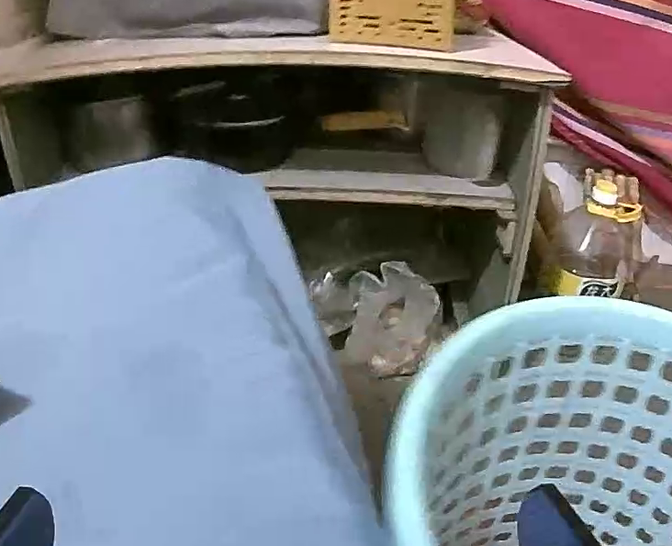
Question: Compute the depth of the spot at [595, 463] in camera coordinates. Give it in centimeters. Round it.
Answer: Looks like 33 centimeters.

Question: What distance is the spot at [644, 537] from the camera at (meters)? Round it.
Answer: I'd estimate 0.32 meters.

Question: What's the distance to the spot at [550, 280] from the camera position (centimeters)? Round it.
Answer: Roughly 101 centimeters.

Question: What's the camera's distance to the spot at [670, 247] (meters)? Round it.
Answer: Maybe 1.29 meters.

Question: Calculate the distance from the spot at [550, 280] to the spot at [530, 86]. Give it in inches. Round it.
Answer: About 18 inches apart.

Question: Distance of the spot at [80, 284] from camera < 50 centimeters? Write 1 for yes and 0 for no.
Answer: 1

